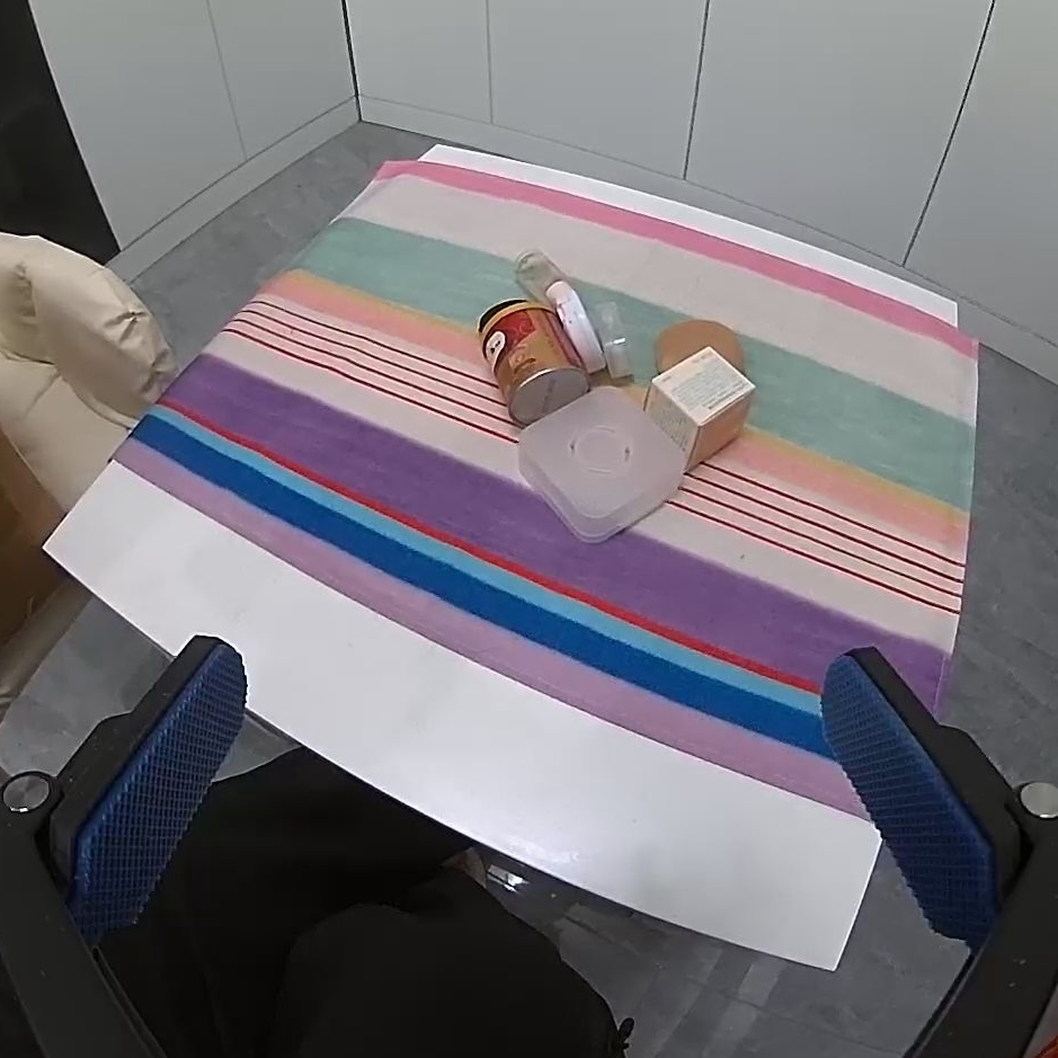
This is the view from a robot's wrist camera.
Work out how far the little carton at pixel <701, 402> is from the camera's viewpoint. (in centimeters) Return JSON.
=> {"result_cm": 39.9}
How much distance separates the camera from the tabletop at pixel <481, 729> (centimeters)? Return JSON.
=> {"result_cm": 33.5}
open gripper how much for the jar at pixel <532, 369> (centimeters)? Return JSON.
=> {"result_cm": 5.2}
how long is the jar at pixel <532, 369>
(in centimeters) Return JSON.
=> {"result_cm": 7.8}
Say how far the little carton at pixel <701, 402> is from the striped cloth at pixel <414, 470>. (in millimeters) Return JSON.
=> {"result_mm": 181}
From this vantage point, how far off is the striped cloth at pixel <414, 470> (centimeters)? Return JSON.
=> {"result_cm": 43.3}
